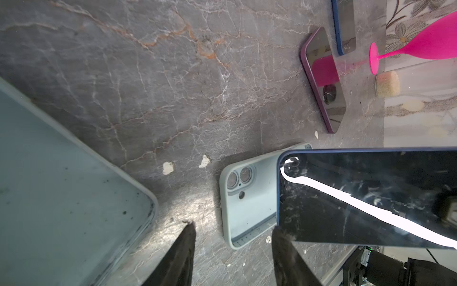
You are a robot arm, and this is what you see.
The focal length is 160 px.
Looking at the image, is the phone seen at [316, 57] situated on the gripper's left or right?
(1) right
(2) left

1

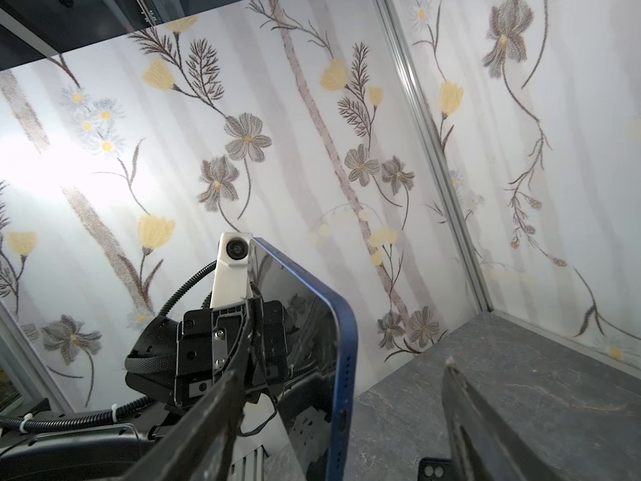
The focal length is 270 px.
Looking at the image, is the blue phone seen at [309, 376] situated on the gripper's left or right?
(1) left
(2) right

1

